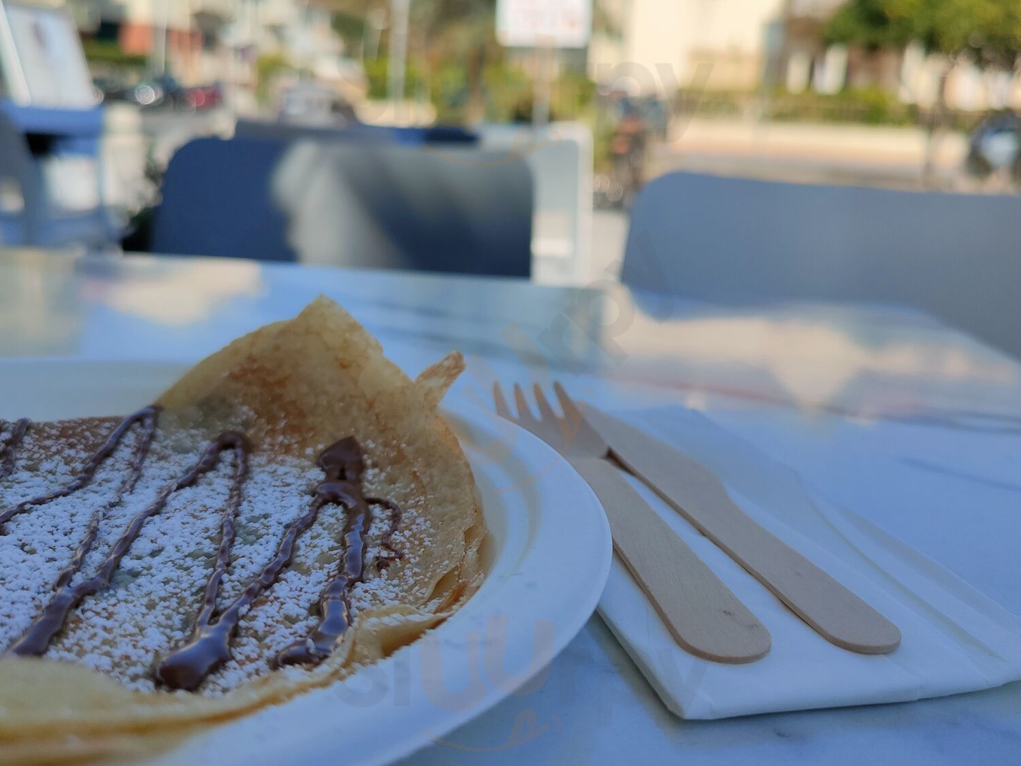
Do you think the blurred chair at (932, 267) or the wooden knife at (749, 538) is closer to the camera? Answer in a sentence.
Between the blurred chair at (932, 267) and the wooden knife at (749, 538), the one closer to the camera is the wooden knife.
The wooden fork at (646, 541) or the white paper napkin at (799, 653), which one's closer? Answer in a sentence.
Comparing how far the white paper napkin at (799, 653) and the wooden fork at (646, 541) are from the camera, the nearer is the white paper napkin.
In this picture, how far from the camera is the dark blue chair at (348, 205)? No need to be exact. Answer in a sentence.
In this image, the depth of the dark blue chair at (348, 205) is roughly 127 centimeters.
